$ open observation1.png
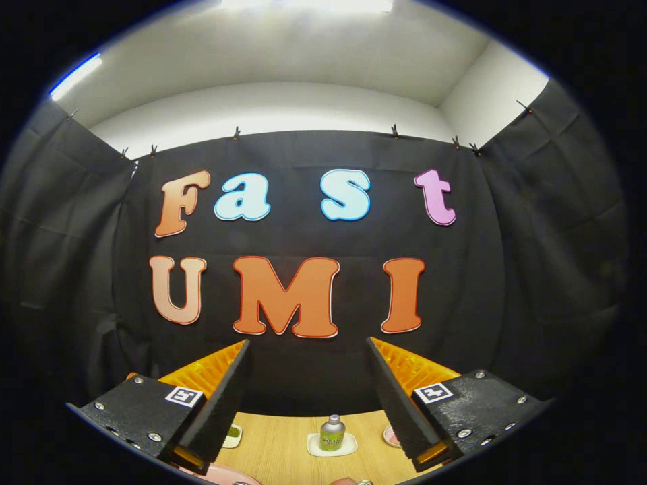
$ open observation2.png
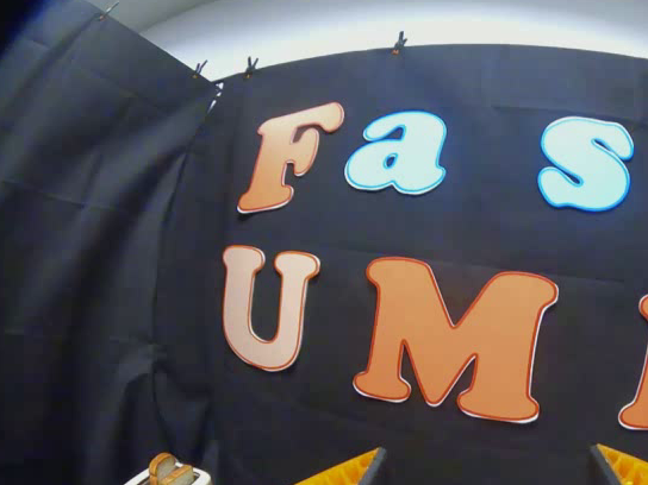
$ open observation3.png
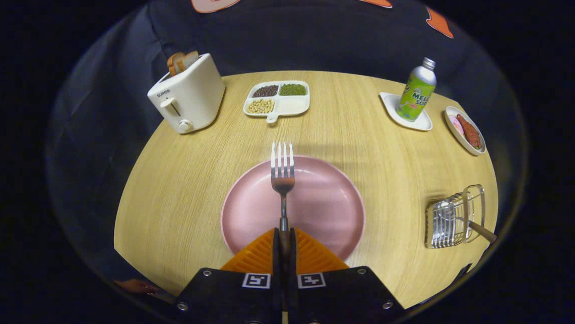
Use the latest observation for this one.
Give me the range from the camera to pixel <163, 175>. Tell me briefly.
30.6 cm, roughly.
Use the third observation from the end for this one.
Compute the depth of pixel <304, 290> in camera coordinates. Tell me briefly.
Roughly 69.3 cm.
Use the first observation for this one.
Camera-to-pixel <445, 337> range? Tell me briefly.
Somewhere near 67.6 cm.
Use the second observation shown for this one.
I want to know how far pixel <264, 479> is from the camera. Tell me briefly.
I'd estimate 83.1 cm.
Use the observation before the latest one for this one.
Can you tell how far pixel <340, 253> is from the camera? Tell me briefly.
Approximately 80.4 cm.
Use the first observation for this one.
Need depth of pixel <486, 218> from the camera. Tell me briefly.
78.2 cm from the camera.
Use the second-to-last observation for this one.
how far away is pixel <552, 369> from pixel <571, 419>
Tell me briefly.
The distance is about 11.7 cm.
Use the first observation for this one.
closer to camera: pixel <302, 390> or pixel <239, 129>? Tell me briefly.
Pixel <302, 390> is closer to the camera.
